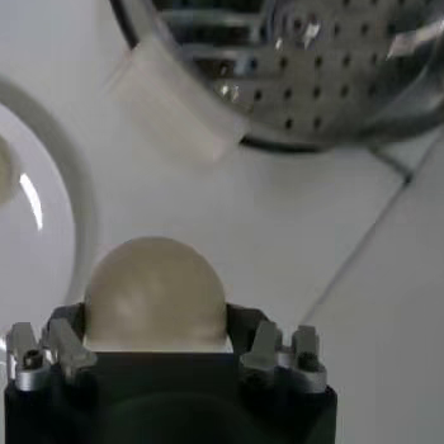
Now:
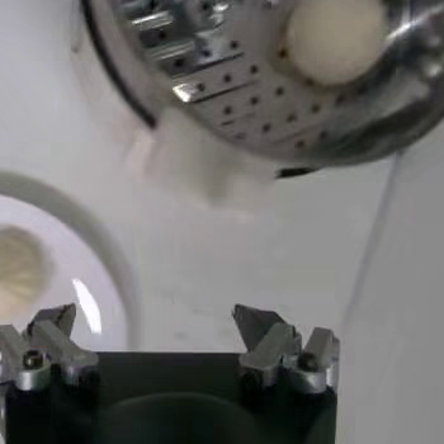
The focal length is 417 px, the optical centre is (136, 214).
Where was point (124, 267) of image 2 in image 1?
[89, 200]
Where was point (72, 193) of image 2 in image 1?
[57, 113]
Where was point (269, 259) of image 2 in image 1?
[235, 235]
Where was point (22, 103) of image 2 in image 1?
[30, 8]
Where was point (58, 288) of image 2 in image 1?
[19, 201]
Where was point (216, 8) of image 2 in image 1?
out of view
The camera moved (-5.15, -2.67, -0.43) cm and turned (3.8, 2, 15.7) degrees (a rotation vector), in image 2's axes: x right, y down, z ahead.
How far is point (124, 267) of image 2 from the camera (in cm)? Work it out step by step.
In image 1: (89, 200)
Lens distortion: small
Without the rotation = (89, 200) rotated by (-3.8, -2, -15.7) degrees = (76, 243)
Parallax in x = 76 - 124 = -48 px
Pixels from centre = 76 - 136 = -60 px
Depth = (focal length * move right - pixels from centre * move ahead) / parallax = (417 * (-5.15) - (-60) * (-0.43)) / (-48) = (-2147.55 - 25.8) / (-48) = -2173.35 / (-48) = 45.3 cm
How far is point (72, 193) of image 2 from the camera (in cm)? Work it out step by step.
In image 1: (57, 113)
Lens distortion: small
Without the rotation = (57, 113) rotated by (-3.8, -2, -15.7) degrees = (22, 168)
Parallax in x = 22 - 72 = -50 px
Pixels from centre = 22 - 136 = -114 px
Depth = (focal length * move right - pixels from centre * move ahead) / parallax = (417 * (-5.15) - (-114) * (-0.43)) / (-50) = (-2147.55 - 49.02) / (-50) = -2196.57 / (-50) = 43.9 cm
